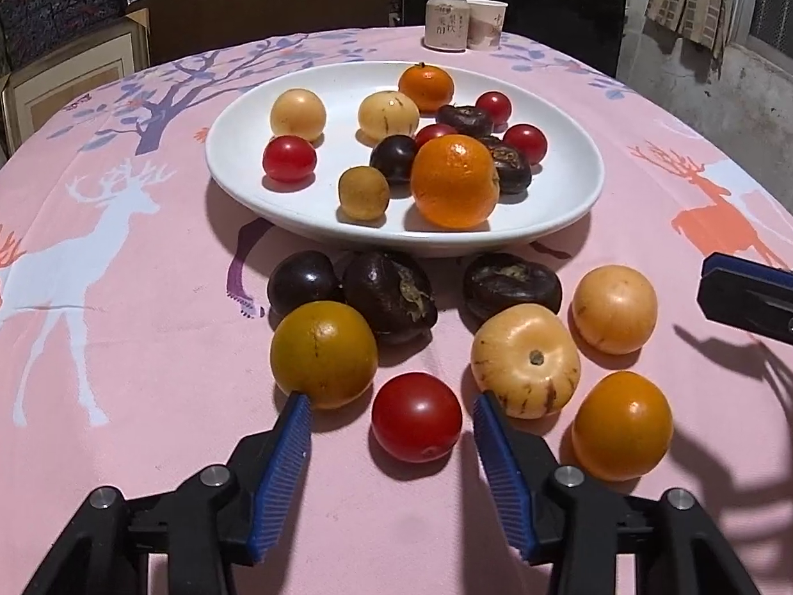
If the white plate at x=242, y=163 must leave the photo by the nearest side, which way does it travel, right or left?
left

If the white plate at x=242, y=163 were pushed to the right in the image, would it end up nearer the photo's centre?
yes

